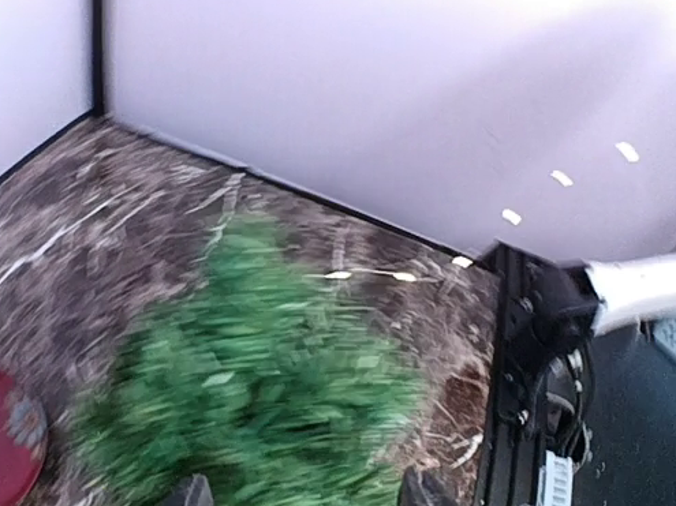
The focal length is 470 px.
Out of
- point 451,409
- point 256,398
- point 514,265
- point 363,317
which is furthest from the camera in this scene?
point 514,265

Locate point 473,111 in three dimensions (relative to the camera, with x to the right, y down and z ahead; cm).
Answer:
(18.6, -19.1, 60.0)

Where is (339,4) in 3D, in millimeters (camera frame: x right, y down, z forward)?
(7, -323, 553)

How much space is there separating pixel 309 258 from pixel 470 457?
1.015ft

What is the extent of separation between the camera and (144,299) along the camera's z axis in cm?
48.4

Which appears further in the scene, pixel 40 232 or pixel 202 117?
pixel 202 117

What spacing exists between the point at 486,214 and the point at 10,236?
0.67 metres

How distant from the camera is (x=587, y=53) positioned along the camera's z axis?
19.68 inches

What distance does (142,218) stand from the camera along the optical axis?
1.850ft

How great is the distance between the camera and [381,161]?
2.269 ft

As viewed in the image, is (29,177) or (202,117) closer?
(29,177)

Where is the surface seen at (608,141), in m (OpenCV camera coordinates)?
(0.376, -0.152, 0.564)

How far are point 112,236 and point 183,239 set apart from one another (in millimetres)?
90

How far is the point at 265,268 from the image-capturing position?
18.9 centimetres

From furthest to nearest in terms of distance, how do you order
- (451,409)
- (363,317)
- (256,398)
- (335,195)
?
(335,195) > (363,317) > (451,409) > (256,398)

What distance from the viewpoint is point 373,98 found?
0.63 meters

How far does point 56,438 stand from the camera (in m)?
0.35

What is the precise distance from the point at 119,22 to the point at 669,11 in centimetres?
79.8

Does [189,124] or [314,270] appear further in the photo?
[189,124]

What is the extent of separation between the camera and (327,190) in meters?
0.75

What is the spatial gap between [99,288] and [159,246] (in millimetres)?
96

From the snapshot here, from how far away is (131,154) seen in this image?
0.64m

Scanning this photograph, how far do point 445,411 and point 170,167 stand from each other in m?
0.50
